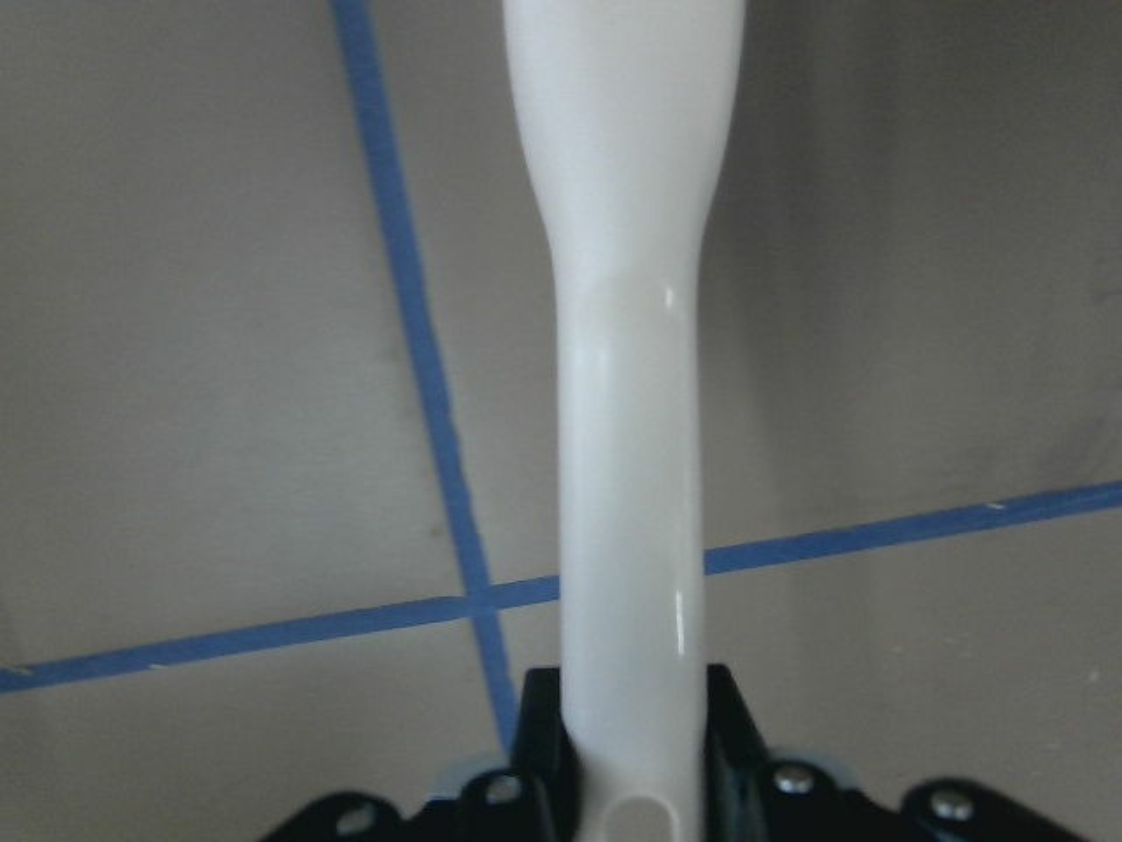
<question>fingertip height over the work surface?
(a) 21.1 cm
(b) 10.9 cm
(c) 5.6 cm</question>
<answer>(b)</answer>
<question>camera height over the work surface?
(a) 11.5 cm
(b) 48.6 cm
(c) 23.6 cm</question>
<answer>(c)</answer>
